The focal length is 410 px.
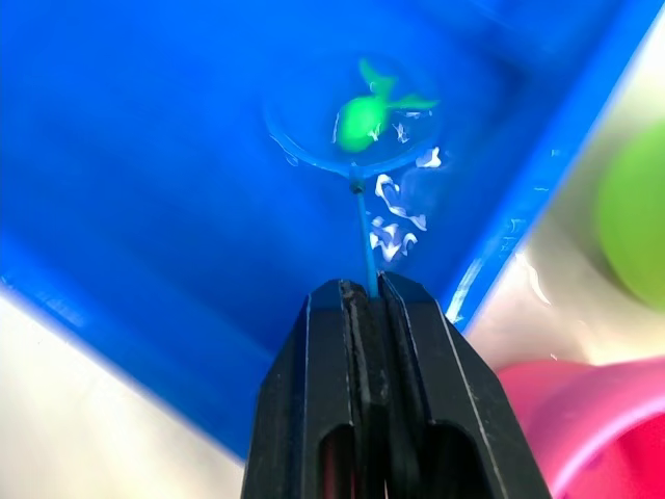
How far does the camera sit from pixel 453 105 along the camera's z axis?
171mm

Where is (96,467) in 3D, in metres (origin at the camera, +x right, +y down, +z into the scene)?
(-0.099, 0.093, 0.168)

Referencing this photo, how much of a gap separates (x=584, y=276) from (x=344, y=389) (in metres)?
0.166

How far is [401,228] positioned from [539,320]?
7.8 centimetres

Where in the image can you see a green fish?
[365,116]

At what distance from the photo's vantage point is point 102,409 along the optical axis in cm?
17.1

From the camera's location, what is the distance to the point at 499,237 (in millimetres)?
130

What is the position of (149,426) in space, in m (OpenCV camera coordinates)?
(-0.077, 0.076, 0.169)

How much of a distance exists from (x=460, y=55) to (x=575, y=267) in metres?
0.107

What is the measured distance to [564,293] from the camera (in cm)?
18.0

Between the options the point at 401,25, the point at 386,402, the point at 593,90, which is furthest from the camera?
the point at 401,25

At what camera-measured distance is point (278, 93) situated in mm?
170

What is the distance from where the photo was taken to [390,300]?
78 mm

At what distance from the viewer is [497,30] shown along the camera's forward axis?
174mm

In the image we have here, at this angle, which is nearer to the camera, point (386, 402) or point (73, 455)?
point (386, 402)

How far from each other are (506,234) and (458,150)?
0.051 metres

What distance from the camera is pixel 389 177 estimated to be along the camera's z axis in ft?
0.536
